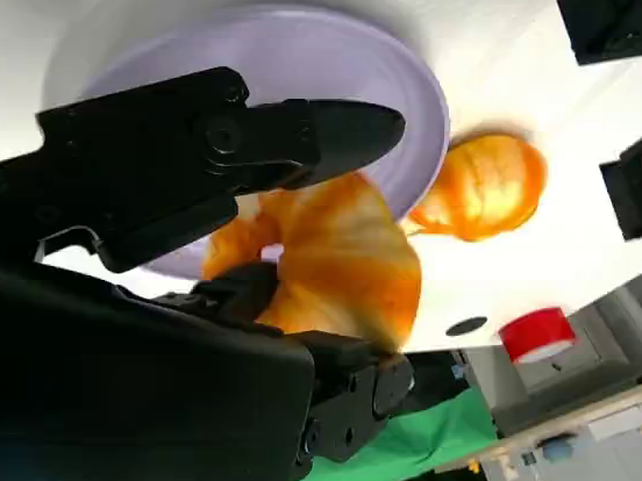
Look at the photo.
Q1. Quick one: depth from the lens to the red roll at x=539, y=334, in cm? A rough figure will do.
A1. The depth is 61 cm.

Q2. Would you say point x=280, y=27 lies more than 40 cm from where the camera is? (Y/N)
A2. N

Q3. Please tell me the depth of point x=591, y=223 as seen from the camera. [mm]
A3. It's 429 mm away.

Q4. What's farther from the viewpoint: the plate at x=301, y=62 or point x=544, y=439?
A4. Point x=544, y=439 is the farther one.

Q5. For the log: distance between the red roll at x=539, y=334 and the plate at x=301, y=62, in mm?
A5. It's about 547 mm.

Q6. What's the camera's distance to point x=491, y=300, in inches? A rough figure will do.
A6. 21 in from the camera.

